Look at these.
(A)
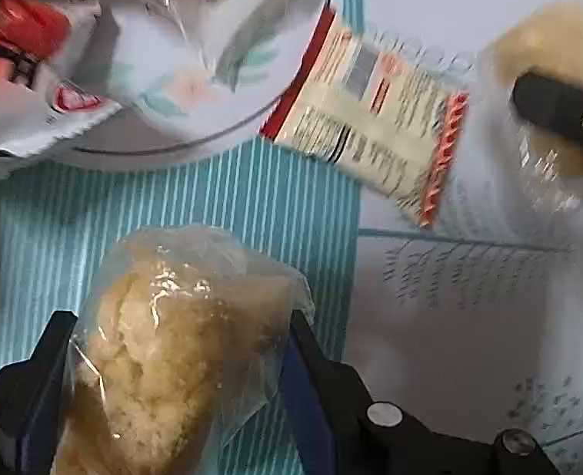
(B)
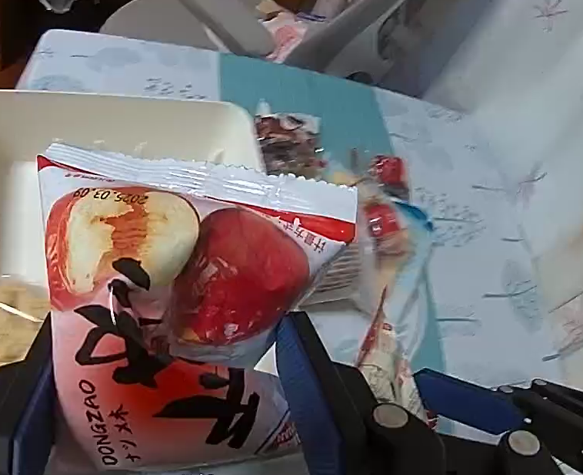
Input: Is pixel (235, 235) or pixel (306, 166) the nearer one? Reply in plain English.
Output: Pixel (235, 235) is in front.
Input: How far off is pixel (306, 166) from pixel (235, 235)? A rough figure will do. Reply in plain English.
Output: 367 mm or so.
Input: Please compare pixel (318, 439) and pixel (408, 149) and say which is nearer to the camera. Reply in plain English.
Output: Pixel (318, 439) is the nearer one.
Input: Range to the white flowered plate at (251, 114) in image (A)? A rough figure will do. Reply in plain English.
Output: That's 144 mm.
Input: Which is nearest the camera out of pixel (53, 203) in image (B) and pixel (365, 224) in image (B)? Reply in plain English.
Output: Pixel (53, 203) in image (B) is closer.
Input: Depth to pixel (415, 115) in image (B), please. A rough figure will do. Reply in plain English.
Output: That's 667 mm.
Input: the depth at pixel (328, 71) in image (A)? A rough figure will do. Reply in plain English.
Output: 153 mm.
